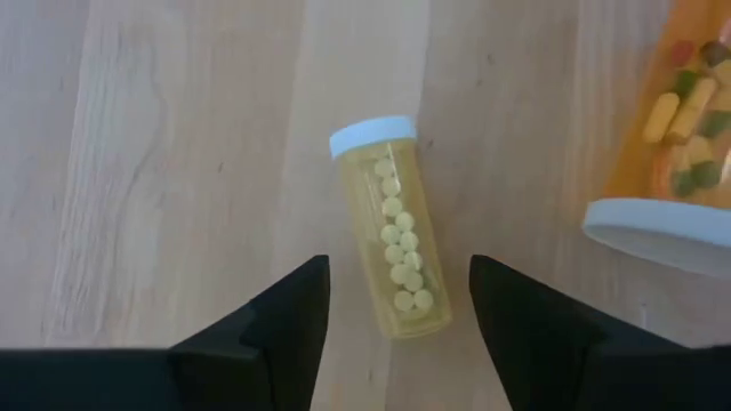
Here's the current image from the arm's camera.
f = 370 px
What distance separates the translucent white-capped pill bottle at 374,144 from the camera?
Roughly 104 millimeters
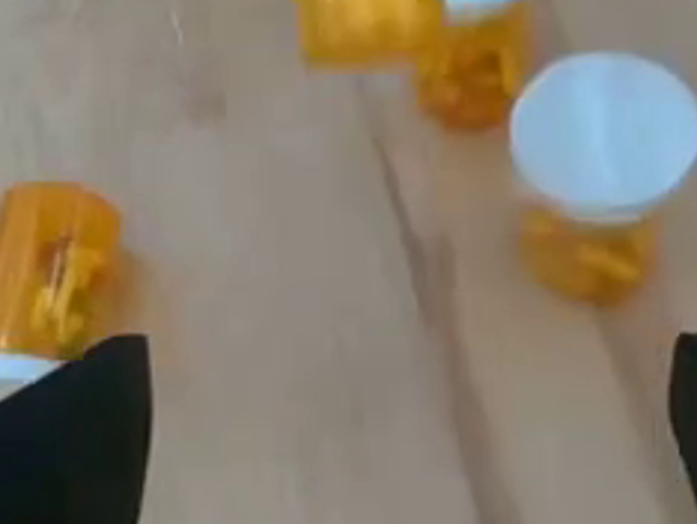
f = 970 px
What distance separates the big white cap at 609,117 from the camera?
Roughly 235 millimeters
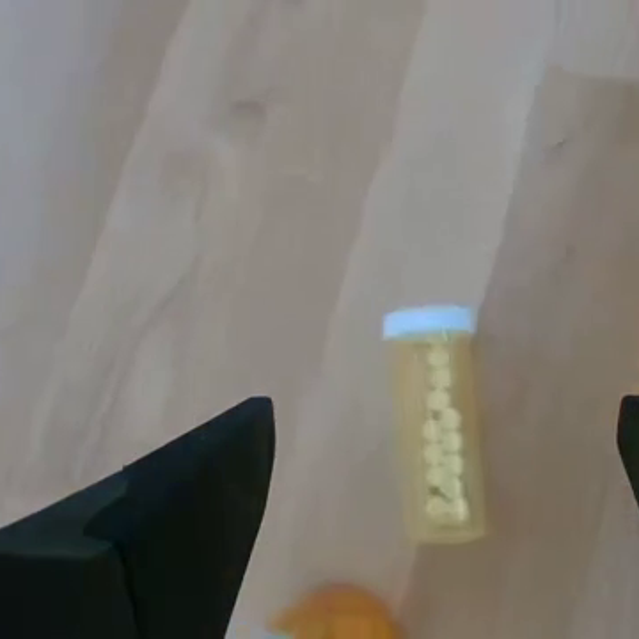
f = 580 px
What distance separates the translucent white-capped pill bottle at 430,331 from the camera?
Roughly 155 millimeters
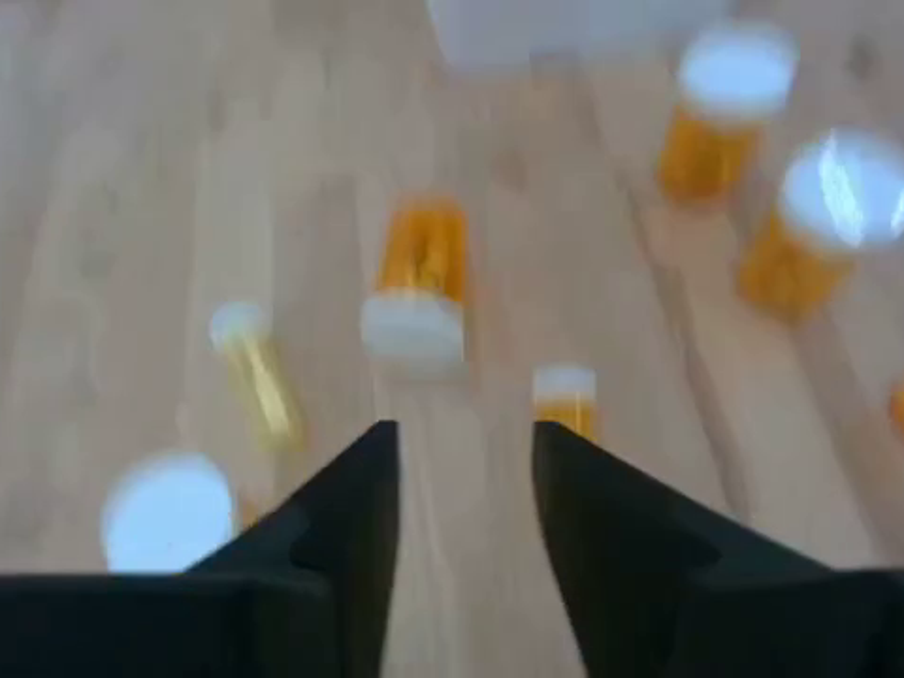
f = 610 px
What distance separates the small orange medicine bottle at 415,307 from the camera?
Roughly 249 millimeters
